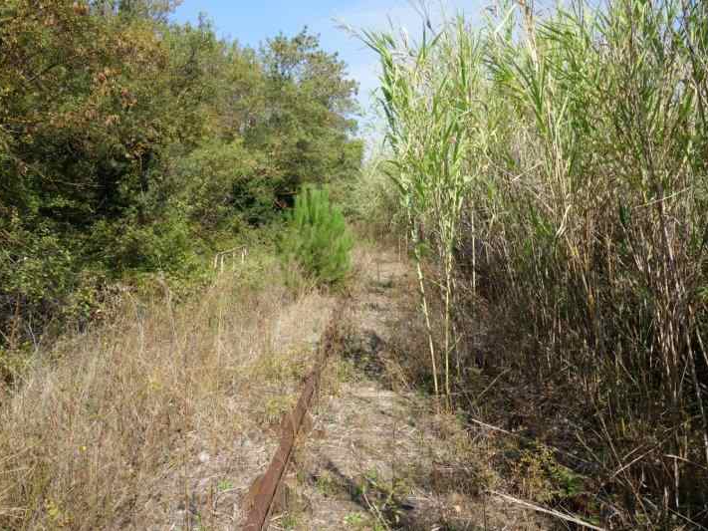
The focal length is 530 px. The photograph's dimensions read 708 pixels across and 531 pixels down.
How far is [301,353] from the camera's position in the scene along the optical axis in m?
6.95

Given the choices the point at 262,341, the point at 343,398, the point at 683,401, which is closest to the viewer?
the point at 683,401

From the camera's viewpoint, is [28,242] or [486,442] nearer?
[486,442]

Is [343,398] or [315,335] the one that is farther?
[315,335]

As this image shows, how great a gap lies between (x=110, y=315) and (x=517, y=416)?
5732 millimetres

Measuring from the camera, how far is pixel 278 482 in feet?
12.0

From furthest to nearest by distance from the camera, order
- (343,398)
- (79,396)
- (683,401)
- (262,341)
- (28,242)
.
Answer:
(28,242)
(262,341)
(343,398)
(79,396)
(683,401)

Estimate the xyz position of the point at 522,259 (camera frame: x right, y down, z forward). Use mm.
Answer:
(1605, -57, 5047)

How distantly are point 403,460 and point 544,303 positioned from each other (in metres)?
1.85

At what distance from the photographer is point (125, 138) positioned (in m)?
11.7

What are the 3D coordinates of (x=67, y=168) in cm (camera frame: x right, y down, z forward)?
(-602, -203, 1123)

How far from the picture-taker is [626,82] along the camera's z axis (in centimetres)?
304

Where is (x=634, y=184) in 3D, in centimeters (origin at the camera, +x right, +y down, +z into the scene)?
(169, -48, 317)

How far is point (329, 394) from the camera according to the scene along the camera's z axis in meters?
5.71

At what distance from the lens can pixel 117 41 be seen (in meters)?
10.6

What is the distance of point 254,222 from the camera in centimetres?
2110

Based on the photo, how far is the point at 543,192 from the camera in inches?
162

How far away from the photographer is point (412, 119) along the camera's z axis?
16.6 ft

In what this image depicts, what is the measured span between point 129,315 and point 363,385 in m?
3.74

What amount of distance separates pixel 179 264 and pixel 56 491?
29.0 feet

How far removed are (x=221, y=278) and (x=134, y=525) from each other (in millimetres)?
6147

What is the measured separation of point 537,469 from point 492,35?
3.40 m
